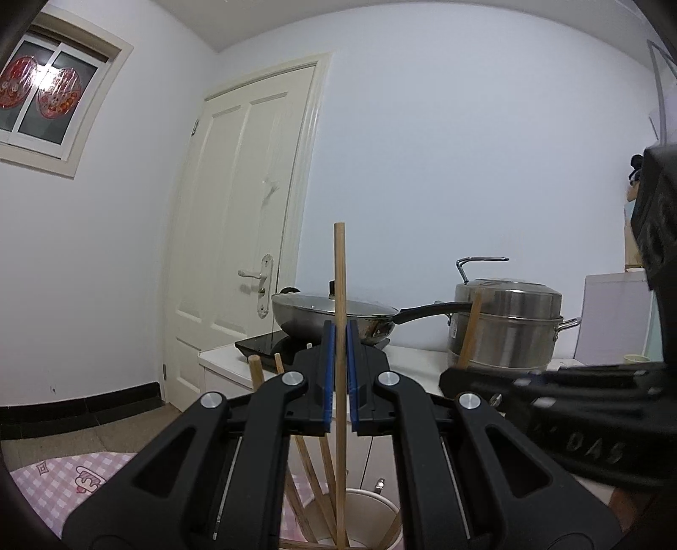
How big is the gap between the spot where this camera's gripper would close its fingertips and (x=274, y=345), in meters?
0.462

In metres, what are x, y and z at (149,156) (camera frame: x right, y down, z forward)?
(-1.124, -0.609, 1.140)

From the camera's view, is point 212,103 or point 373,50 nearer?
point 373,50

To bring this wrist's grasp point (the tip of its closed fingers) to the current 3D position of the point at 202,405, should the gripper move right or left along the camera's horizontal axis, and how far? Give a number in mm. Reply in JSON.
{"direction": "left", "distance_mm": 40}

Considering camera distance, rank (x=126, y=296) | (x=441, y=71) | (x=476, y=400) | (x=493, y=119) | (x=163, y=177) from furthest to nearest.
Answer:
(x=163, y=177) → (x=126, y=296) → (x=441, y=71) → (x=493, y=119) → (x=476, y=400)

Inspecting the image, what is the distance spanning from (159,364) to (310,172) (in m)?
1.438

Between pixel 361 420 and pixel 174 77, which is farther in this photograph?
pixel 174 77

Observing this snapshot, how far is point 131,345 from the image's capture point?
3.637 feet

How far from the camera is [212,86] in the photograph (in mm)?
1338

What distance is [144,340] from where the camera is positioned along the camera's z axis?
120.4 centimetres

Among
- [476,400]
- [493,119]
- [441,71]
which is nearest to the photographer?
[476,400]

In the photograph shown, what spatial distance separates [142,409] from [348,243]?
1560 mm

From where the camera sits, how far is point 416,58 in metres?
0.880

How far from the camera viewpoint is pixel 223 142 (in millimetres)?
1203

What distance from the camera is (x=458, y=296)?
21.48 inches

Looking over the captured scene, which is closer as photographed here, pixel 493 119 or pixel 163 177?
pixel 493 119

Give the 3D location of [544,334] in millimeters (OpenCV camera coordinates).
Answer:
(407, 148, 394)

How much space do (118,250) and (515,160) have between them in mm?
1877

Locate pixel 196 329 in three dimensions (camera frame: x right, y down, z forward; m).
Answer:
(-0.735, 0.347, 1.152)

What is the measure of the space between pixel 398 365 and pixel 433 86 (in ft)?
3.380

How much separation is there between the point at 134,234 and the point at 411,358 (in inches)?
58.79

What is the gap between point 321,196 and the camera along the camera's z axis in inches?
38.06

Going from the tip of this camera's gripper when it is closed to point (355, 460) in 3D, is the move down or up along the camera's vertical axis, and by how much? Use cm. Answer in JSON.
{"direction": "down", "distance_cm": 30.7}

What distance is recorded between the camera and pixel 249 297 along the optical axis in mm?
1040

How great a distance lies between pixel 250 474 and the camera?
4.0 centimetres

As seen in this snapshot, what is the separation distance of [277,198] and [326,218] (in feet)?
0.802

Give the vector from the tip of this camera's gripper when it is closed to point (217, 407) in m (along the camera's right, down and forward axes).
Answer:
(-0.036, 0.007, -0.070)
